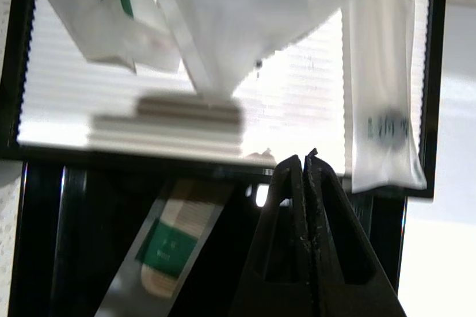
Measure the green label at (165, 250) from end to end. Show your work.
Physical span ≈ 2.7 cm
Edges: (156, 269), (177, 229)
Apparent span = sqrt((177 - 156)^2 + (269 - 229)^2) = 45 px
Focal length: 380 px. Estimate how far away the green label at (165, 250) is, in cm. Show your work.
Distance = focal length * physical span / apparent span = 380 * 2.7 / 45 = 22.8 cm
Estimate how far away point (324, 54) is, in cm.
19.1
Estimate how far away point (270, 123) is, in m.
0.19
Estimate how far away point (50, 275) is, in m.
0.22
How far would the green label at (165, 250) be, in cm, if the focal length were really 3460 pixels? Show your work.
Distance = focal length * physical span / apparent span = 3460 * 2.7 / 45 = 207.6 cm
